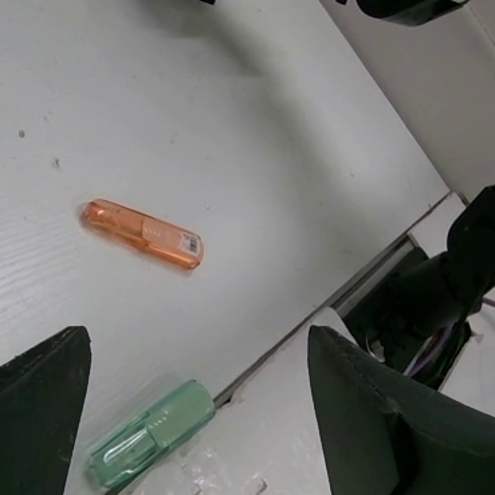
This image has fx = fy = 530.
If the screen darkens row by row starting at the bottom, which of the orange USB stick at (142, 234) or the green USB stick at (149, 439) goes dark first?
the green USB stick
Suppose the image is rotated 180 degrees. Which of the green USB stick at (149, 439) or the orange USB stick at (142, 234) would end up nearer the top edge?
the green USB stick
